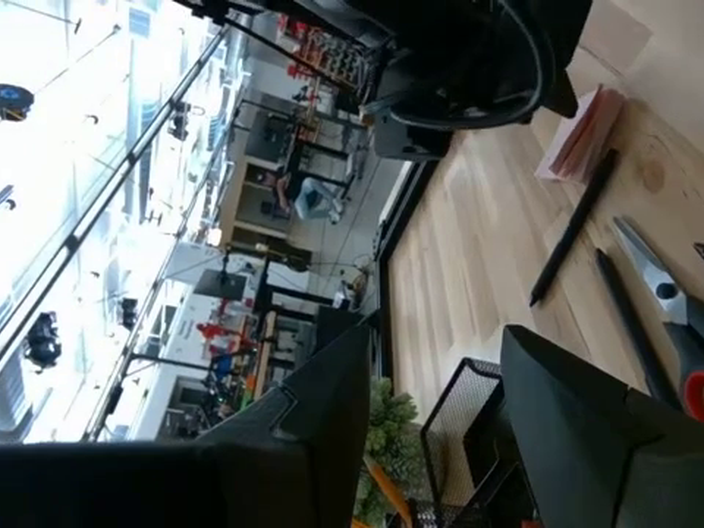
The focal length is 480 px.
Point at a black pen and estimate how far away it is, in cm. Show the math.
Position in the image: (606, 167)
Edge pixels: (530, 305), (615, 150)
Apparent span = √((615 − 530)² + (305 − 150)²) = 177 px
Real span ≈ 14.4 cm
Distance = focal length × real span ÷ apparent span = 480 × 14.4 ÷ 177 = 39.1 cm
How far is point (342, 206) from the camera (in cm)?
536.6
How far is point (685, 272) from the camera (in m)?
0.28
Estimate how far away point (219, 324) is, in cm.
423.8
